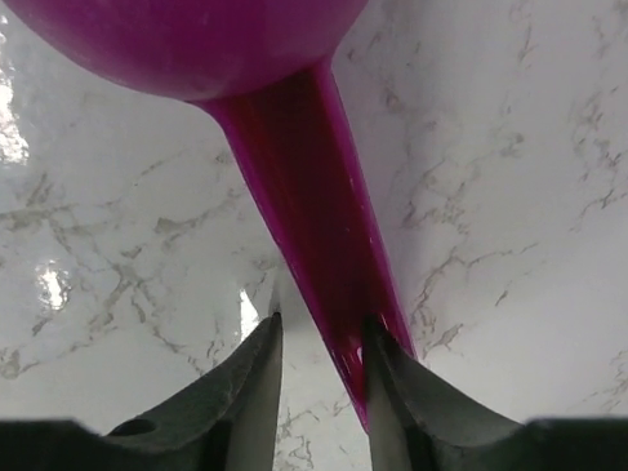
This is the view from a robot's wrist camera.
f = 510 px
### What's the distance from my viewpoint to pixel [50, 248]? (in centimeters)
I'd say 12.6 centimeters.

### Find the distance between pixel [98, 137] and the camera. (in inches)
I'd estimate 4.3 inches.

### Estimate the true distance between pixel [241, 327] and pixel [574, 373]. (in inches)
~5.2 inches

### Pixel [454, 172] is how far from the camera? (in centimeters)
It's roughly 12.6 centimeters from the lens.

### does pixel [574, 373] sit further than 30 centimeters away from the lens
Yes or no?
no

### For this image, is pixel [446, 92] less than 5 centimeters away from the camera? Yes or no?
no

